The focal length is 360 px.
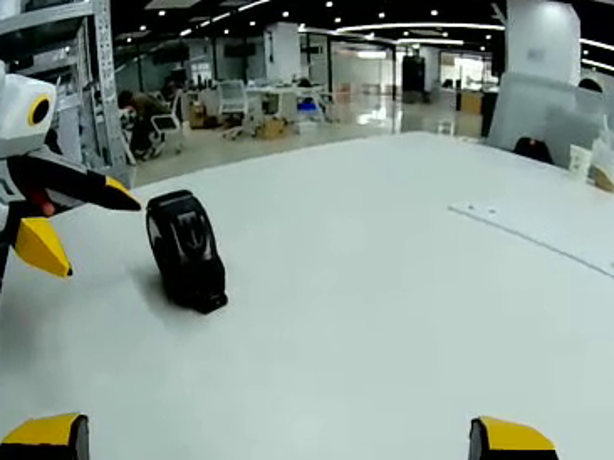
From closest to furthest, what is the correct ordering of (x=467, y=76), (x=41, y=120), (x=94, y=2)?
1. (x=41, y=120)
2. (x=94, y=2)
3. (x=467, y=76)

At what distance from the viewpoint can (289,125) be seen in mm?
4780

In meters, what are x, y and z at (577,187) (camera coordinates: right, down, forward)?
(0.628, -0.106, 0.642)

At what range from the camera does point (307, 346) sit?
24.7 cm

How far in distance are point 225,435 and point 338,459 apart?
6.5 centimetres

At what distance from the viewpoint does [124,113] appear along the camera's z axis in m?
3.70

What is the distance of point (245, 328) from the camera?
0.870 ft

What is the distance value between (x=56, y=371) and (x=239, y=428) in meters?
0.15

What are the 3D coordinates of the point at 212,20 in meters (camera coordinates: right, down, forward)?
(-1.470, -3.433, 4.930)

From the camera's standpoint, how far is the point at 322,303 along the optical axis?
0.29 m

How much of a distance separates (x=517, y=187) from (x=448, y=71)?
551.7 cm

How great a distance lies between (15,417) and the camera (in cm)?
15.9

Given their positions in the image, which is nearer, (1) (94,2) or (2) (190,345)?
(2) (190,345)

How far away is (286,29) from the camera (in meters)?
5.11

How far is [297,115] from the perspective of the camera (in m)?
4.91

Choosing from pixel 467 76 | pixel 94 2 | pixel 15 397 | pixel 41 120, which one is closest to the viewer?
pixel 15 397

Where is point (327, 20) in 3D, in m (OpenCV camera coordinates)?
(0.398, -3.418, 5.096)

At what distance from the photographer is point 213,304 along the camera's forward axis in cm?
28.2

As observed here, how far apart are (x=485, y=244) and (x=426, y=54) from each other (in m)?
5.78

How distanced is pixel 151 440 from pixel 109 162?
1047 millimetres

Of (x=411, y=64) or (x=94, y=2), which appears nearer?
(x=94, y=2)

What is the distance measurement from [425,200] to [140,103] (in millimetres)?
4309

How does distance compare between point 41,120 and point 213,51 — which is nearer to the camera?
point 41,120
